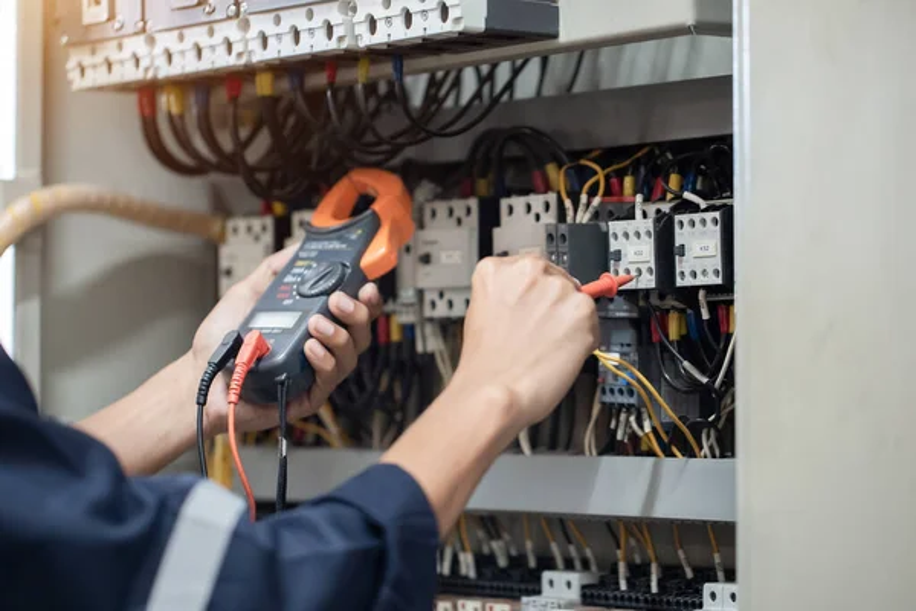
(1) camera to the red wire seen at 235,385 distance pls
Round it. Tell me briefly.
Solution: Somewhere near 5 feet.
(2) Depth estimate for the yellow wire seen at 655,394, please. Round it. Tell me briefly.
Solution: I'd say 6 feet.
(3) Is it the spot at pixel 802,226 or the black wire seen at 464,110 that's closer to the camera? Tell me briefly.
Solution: Should be the spot at pixel 802,226.
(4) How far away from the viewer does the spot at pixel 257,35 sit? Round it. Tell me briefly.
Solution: Roughly 6 feet from the viewpoint.
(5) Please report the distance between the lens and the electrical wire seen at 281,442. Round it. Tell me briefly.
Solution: The depth is 6 feet.
